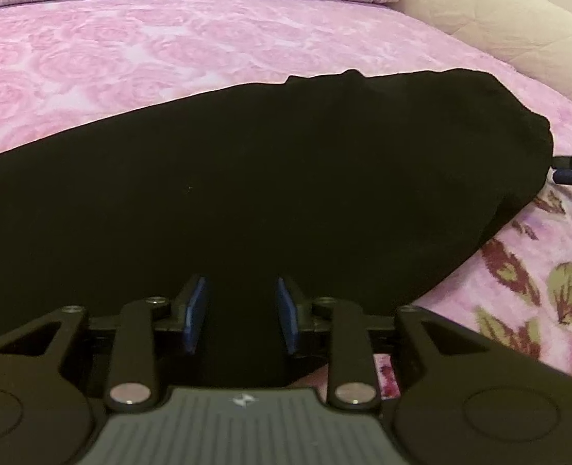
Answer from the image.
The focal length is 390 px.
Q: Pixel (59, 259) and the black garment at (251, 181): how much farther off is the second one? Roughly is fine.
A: Around 6 cm
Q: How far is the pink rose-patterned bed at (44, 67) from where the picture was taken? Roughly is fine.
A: Around 33 cm
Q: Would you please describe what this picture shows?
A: A piece of black fabric, apparently a garment, lies spread over a pink floral-patterned cover, with a dark two-fingered gripper in front of it.
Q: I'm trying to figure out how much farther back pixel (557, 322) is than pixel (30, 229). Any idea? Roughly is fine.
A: Around 5 cm
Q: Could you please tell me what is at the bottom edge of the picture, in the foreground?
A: It is a dark robot gripper with two fingers pointing forward.
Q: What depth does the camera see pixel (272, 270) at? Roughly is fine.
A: Around 18 cm
